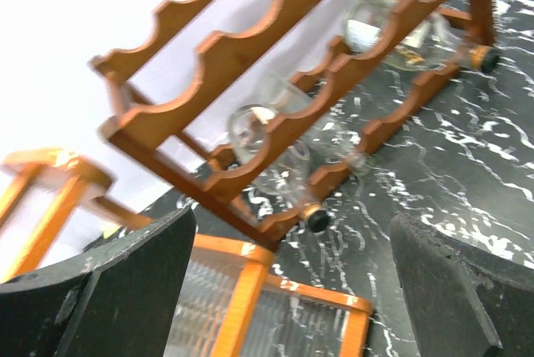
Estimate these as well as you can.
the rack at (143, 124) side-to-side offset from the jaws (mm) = 126 left
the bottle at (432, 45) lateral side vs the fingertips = right
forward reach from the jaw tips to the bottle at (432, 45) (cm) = 37.5
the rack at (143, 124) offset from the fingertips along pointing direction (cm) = 13.0
